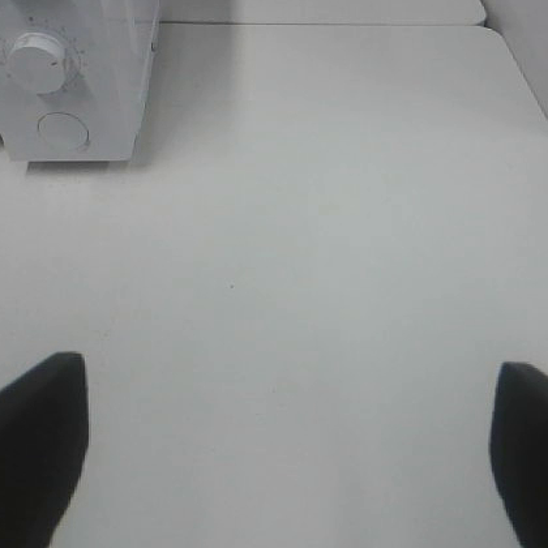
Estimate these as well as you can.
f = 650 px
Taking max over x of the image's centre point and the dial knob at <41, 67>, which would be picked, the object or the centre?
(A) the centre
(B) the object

A

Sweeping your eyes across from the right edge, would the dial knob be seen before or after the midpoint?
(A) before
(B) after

B

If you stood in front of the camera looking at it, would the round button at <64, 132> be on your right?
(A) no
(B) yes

B

